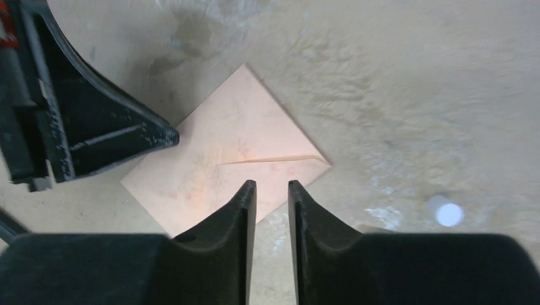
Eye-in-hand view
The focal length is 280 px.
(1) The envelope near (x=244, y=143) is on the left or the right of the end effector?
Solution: left
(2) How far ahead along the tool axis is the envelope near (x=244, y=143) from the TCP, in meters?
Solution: about 0.091 m
